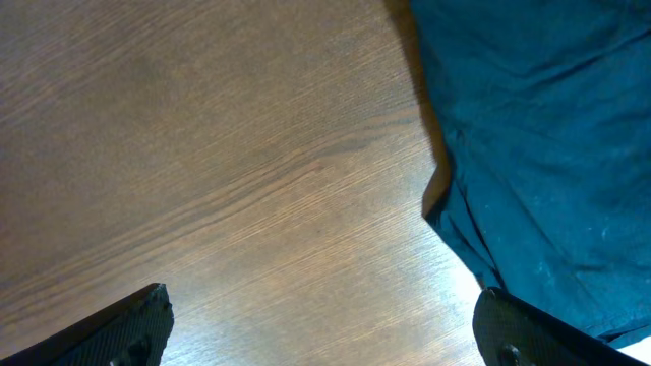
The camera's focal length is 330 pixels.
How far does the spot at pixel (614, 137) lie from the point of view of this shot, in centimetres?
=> about 28.0 cm
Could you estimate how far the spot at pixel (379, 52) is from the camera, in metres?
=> about 0.298 m
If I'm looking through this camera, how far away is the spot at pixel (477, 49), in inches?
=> about 10.3 in
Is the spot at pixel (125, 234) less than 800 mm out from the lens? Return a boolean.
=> true
